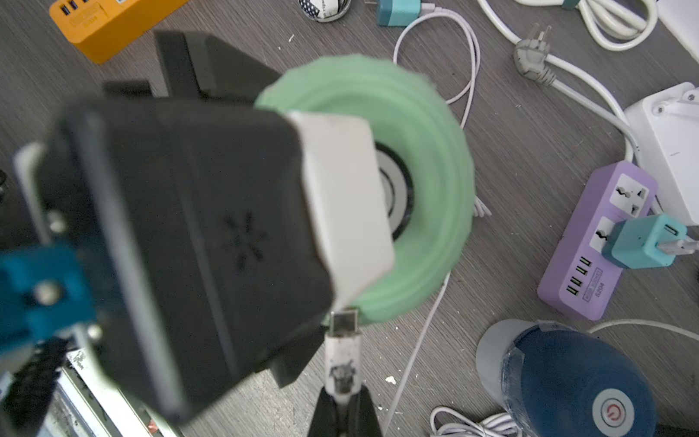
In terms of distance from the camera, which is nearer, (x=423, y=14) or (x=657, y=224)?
(x=657, y=224)

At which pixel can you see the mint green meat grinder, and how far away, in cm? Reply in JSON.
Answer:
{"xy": [434, 160], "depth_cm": 8.4}

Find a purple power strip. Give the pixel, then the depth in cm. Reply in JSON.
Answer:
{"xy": [595, 242], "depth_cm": 29.5}

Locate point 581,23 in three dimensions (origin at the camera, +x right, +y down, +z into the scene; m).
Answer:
(0.276, -0.215, 0.360)

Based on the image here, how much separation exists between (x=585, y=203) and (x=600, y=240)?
4.3 centimetres

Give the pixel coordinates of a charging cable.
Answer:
(343, 355)

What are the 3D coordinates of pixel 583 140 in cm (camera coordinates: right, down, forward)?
(26.8, -8.2, 34.0)

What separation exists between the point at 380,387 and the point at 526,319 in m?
0.170

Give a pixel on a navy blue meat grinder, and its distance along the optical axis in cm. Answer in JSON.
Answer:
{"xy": [577, 394], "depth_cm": 19.4}

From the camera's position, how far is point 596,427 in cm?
18.8

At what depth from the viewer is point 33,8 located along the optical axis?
13.25 inches

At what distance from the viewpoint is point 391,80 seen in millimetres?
81

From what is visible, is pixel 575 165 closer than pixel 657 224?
No

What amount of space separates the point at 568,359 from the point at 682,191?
0.835 ft

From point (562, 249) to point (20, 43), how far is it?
632 millimetres

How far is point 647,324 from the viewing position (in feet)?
1.018

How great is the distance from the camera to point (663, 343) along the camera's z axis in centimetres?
30.9

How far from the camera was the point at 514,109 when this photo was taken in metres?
0.342

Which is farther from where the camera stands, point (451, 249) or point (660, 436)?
point (660, 436)

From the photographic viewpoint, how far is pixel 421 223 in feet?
0.279

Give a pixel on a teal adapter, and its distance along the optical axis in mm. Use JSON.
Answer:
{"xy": [645, 242], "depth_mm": 255}

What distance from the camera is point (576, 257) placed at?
0.291 metres
